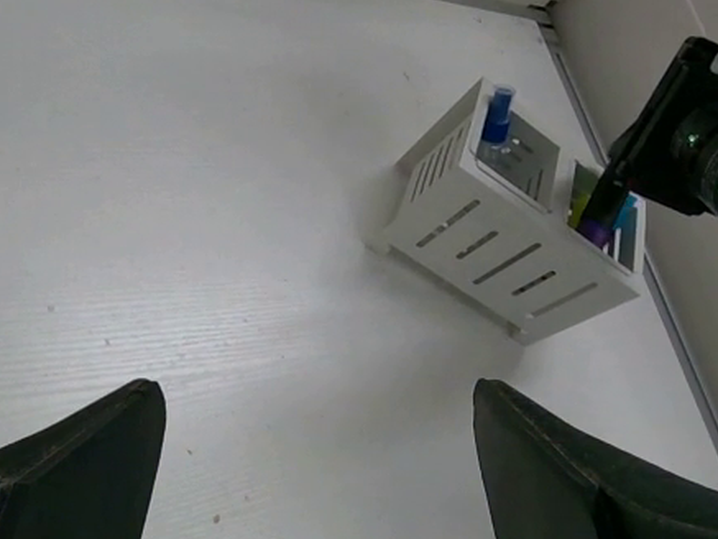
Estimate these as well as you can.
Next, the distance between the holder @ (x=501, y=239) and the spot at pixel (x=285, y=66). (in cm)
About 25.8 centimeters
Depth to the spot at pixel (x=0, y=244), please. (in cm)
About 40.7 centimeters
If you measured straight from the spot at pixel (x=337, y=317) to the spot at pixel (x=86, y=165) with a ruler, what would you get? (in cm)
About 21.8 centimeters
